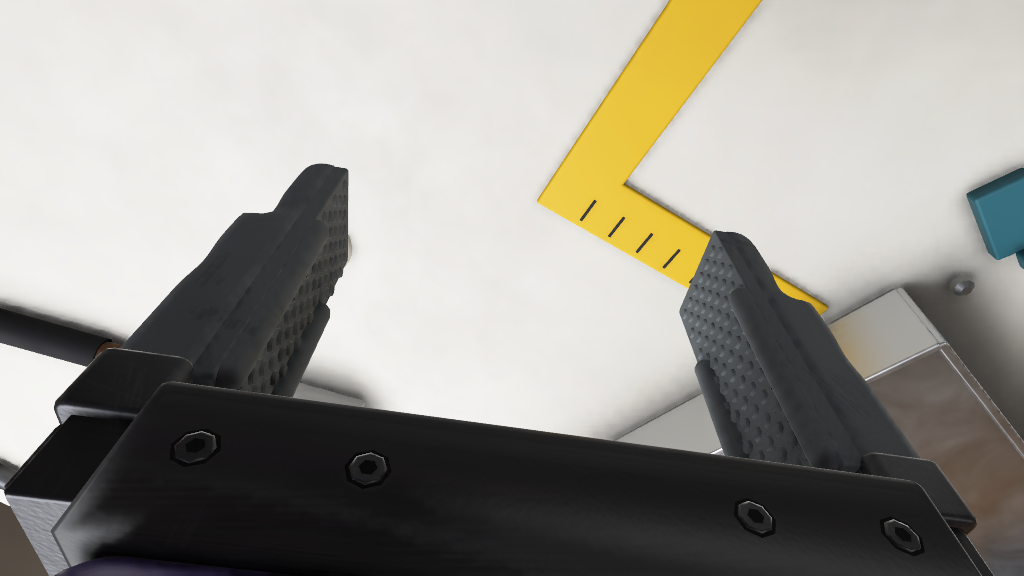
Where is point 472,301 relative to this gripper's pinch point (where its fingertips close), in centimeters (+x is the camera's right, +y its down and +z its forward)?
(-3.3, 2.2, 26.4)

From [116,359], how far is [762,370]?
0.365ft

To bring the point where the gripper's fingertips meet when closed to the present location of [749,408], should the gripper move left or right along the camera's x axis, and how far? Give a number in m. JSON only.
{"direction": "right", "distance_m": 0.045}

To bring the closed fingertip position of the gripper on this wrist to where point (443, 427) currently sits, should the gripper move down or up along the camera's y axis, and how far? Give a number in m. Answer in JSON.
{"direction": "down", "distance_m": 0.028}

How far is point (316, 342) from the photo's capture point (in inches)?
4.88

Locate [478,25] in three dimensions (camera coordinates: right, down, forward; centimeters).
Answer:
(-1.8, -14.4, 31.1)

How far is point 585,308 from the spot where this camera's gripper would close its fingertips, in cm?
26.3

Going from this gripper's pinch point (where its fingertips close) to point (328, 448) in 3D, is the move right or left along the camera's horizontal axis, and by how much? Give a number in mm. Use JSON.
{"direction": "left", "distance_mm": 24}

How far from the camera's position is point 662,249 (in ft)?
1.220

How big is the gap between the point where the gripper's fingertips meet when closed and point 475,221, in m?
0.230

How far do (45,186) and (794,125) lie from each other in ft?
1.635

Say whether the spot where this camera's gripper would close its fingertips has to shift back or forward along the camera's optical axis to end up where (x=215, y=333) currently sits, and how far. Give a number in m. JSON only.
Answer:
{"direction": "back", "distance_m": 0.067}

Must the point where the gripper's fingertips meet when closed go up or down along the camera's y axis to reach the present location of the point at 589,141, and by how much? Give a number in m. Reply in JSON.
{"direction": "up", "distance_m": 0.076}

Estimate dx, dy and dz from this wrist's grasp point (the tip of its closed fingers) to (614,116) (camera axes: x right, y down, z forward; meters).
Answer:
(0.056, -0.088, 0.174)

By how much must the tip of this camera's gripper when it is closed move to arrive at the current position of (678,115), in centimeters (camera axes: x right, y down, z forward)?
(9.2, -8.8, 17.3)

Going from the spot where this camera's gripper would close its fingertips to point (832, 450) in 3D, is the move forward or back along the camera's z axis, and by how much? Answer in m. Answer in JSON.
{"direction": "back", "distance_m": 0.063}

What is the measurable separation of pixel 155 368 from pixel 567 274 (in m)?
0.331

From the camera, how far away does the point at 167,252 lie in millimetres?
421

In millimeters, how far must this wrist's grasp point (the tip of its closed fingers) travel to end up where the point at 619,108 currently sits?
202

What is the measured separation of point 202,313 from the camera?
8.8 cm
